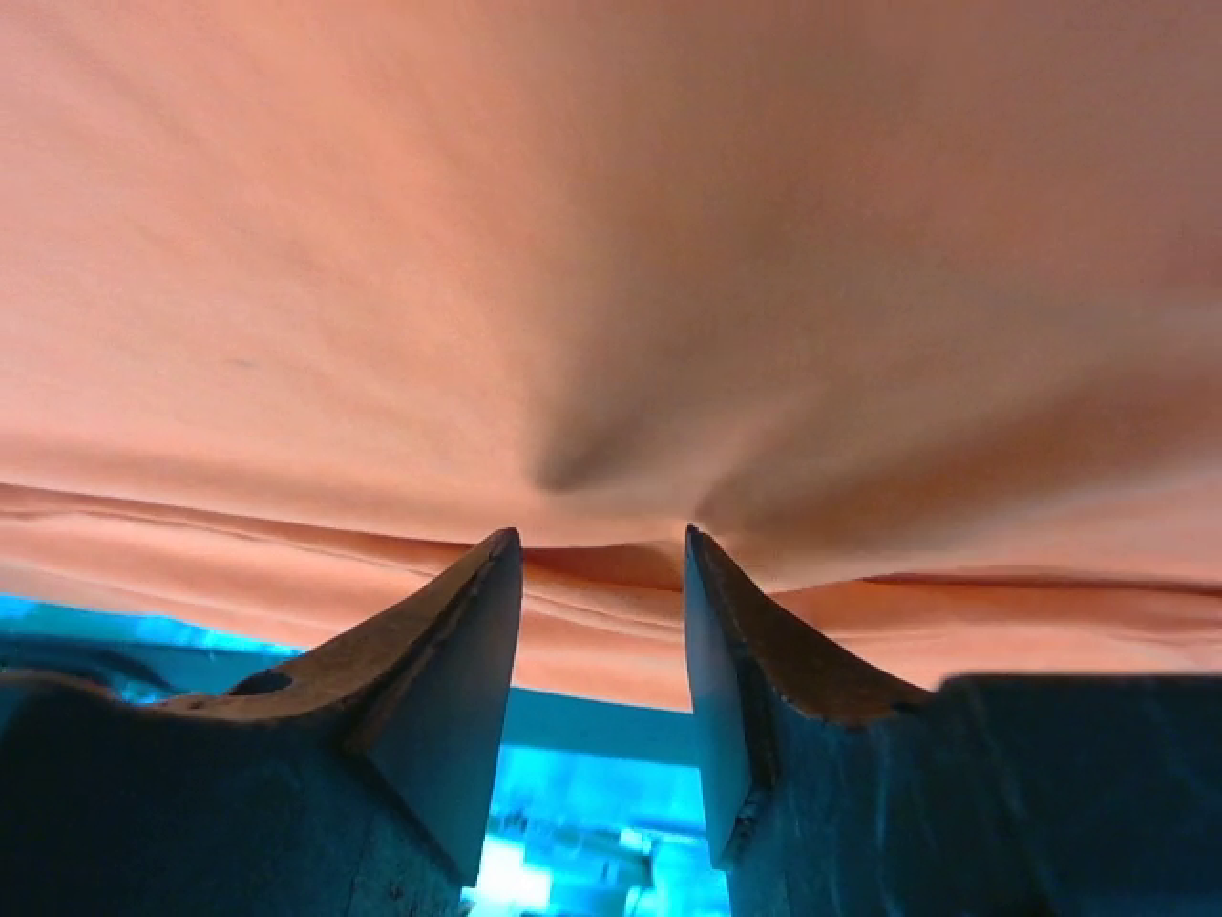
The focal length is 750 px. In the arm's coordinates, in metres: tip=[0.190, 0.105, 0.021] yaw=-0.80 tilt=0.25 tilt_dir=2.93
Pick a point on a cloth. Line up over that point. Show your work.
Cloth: pixel (842, 287)
Where the gripper would land: (606, 521)
Error right in the picture ≈ 0.031 m
Error up in the picture ≈ 0.070 m
Picture right, in the arm's axes = (cos(yaw), sin(yaw)) = (cos(-0.80), sin(-0.80)) = (0.697, -0.717)
Picture up, in the arm's axes = (-sin(yaw), cos(yaw)) = (0.717, 0.697)
Move = error right × picture right + error up × picture up = 0.031 × (0.697, -0.717) + 0.070 × (0.717, 0.697) = (0.072, 0.027) m
Target = tip + move = (0.190, 0.105) + (0.072, 0.027) = (0.262, 0.132) m
Distance to move = √(0.072² + 0.027²) = 0.077 m
Lined up before the move (within 0.02 m)? 0.077 ≥ 0.02, so no
